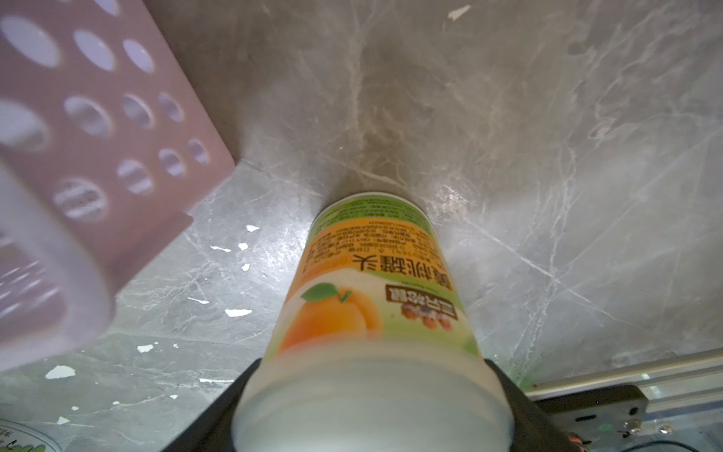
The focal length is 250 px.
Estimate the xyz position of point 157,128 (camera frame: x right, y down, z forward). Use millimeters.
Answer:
(-66, -29, 80)

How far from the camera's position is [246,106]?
0.365 feet

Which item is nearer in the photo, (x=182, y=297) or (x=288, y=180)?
(x=288, y=180)

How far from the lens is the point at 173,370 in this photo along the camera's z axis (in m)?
0.194

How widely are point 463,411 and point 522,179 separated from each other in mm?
109

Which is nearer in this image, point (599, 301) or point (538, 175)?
point (538, 175)

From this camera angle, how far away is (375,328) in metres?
0.064

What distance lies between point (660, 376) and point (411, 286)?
0.261 meters

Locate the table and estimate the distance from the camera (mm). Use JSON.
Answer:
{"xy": [509, 117], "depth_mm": 115}

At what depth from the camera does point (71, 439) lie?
240mm

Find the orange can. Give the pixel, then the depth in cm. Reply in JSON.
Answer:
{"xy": [371, 273], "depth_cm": 8.0}

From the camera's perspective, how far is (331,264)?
87 mm

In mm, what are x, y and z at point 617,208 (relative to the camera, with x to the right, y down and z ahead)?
(133, -9, 135)

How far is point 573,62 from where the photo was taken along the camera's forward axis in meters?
0.105

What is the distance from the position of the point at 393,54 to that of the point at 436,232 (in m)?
0.083

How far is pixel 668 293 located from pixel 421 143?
7.44 inches

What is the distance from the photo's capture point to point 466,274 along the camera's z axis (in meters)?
0.154

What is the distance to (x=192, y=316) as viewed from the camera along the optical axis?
169 millimetres

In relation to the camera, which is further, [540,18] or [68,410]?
[68,410]
